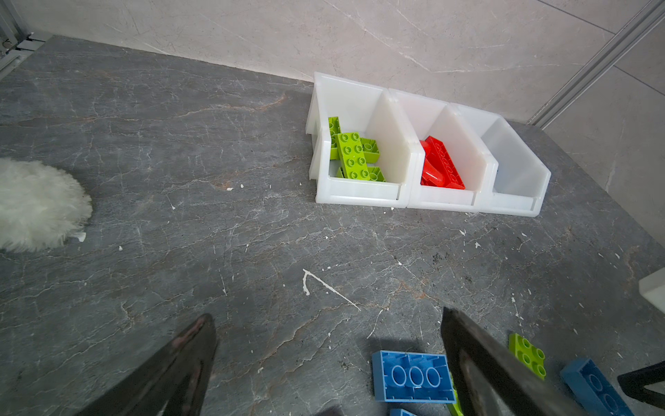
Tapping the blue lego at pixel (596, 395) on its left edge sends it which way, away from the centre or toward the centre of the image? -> away from the centre
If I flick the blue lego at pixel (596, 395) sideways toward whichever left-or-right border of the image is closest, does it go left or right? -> right
